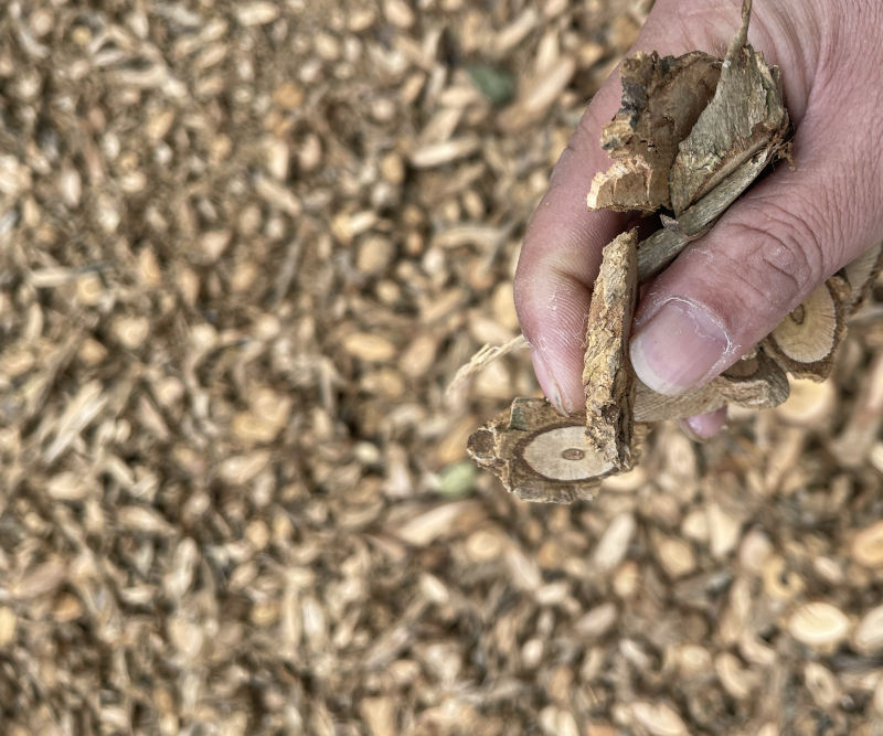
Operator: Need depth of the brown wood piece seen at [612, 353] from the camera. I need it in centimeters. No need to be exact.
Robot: 18 centimeters
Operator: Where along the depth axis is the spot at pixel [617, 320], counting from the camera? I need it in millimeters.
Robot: 180 millimeters
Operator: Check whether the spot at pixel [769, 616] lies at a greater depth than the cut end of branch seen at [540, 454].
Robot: Yes
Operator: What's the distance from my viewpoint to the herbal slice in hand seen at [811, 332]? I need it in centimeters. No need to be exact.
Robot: 20 centimeters
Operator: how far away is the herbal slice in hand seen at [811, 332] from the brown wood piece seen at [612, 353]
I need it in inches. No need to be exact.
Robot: 2 inches
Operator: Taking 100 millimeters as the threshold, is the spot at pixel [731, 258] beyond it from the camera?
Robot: Yes
